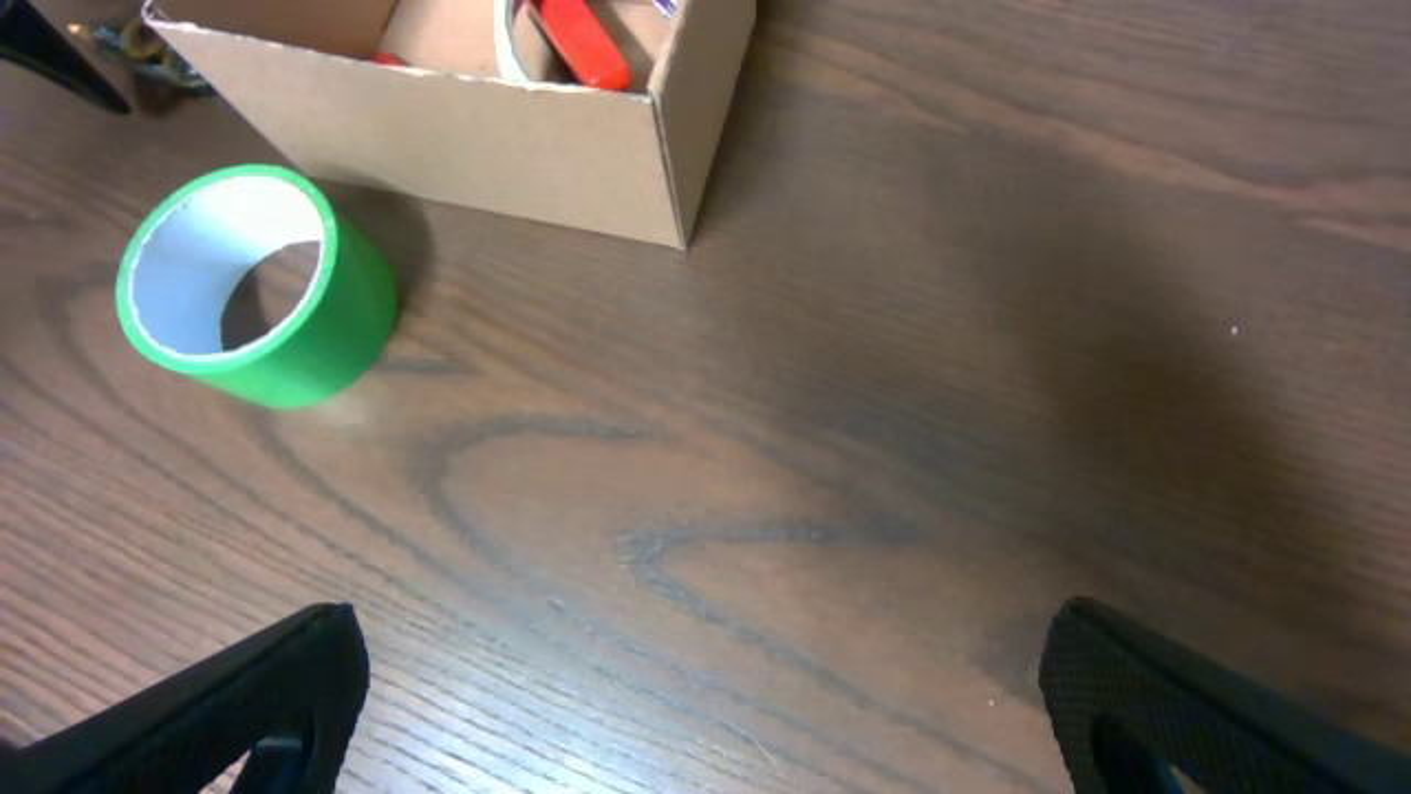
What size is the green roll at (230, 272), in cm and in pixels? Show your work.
Actual size ≈ 10.0 cm
Edges: (162, 204), (346, 388)
Apparent size = √((346 − 162)² + (388 − 204)²) = 260 px
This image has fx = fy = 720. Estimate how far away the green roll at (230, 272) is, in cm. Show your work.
Depth = focal length × actual size ÷ apparent size = 720 × 10.0 ÷ 260 = 27.7 cm
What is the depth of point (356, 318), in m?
0.287
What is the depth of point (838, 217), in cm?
31.3
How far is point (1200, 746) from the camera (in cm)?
6.4
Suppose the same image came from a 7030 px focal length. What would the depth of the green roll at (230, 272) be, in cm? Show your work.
Depth = focal length × actual size ÷ apparent size = 7030 × 10.0 ÷ 260 = 270.4 cm
